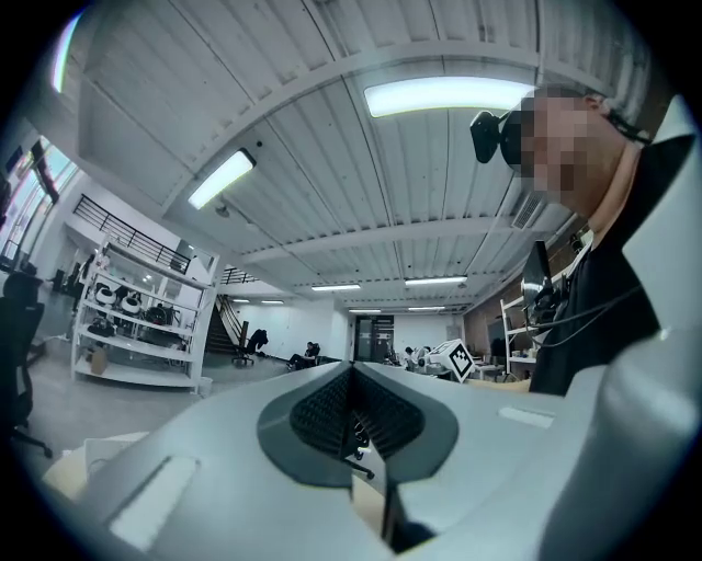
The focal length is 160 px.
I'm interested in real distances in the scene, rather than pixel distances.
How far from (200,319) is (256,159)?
9.868ft

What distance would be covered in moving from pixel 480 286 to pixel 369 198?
170.79 inches

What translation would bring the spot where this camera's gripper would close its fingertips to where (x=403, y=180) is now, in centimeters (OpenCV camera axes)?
(56.4, -117.1, 151.5)

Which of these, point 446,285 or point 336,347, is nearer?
point 446,285

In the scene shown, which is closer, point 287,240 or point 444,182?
point 444,182

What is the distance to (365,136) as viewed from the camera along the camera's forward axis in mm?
1212

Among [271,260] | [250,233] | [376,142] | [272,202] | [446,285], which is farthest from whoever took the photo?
[446,285]

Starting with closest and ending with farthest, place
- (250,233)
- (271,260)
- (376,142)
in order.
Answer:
(376,142), (250,233), (271,260)

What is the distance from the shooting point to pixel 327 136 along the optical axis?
4.039 feet

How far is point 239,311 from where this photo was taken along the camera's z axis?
6.222 meters

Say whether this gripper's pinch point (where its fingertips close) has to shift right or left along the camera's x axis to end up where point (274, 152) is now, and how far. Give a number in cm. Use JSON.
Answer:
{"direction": "left", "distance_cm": 79.5}

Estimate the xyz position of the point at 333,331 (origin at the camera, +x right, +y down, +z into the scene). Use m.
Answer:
(-0.563, 1.648, 5.246)

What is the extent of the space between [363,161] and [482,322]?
5456 millimetres

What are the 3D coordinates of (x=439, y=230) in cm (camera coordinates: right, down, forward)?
(122.3, -70.3, 209.7)

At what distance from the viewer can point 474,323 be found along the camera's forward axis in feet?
16.035

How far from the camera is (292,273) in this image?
4.386 meters

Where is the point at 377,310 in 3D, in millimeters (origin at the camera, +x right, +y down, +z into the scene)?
(892, 999, 5473)

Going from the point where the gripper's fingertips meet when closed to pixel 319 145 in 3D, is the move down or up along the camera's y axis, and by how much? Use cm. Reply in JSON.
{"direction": "up", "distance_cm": 136.1}

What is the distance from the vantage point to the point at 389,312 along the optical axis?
5.716 m

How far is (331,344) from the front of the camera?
510.6 centimetres

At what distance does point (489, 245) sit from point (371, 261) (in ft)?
7.654

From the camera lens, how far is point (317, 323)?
533.8 centimetres

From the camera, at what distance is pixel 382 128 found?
113.1 cm

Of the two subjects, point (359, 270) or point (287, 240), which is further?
point (359, 270)

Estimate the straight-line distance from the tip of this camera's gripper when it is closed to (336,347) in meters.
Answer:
5.578

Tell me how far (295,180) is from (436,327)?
5.917 meters

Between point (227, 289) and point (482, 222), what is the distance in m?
8.117
